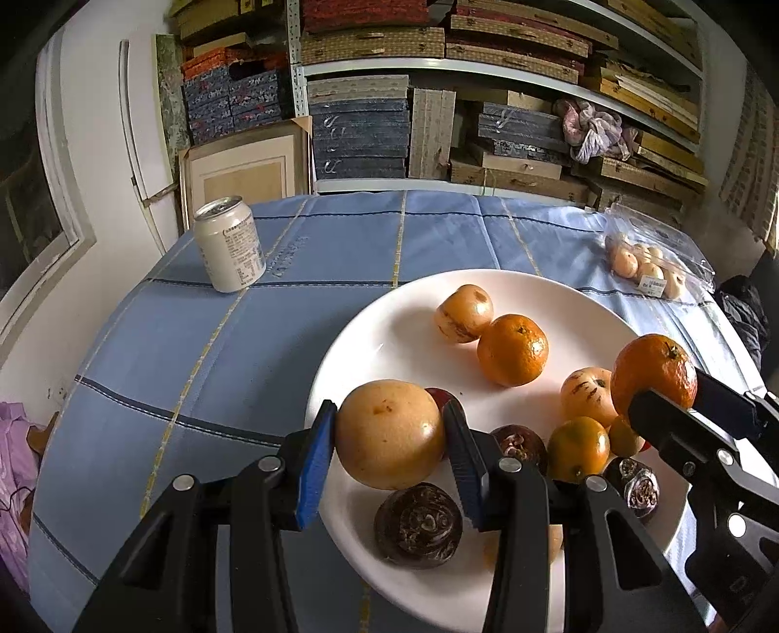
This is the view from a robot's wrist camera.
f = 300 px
Which of the pale yellow round fruit near (390, 440) and the white bowl near (393, 339) is the camera farther from?
white bowl
Tell me the distance from the camera to the blue cloth near (195, 379). (in centimetres) Leave out the unit.
20.4
Please work out how wide the pale yellow round fruit near (390, 440) is. (in centimetres) Leave out the unit.
4.0
What depth would a depth sensor at the camera report for the can near (225, 232) (centimetres)? Leave out the unit.
23.4
